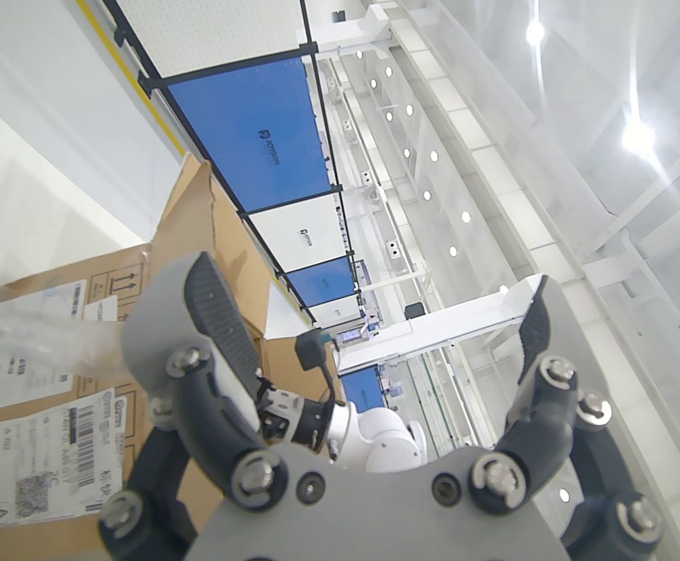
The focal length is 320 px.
1. Depth reading at the spot at x=452, y=412?
approx. 6.43 meters
2. The spot at x=188, y=62 closer than 3.1 meters to the lens?
yes
3. I need to know: is the spot at x=471, y=426 nearer the camera than the spot at x=625, y=328 is?
no
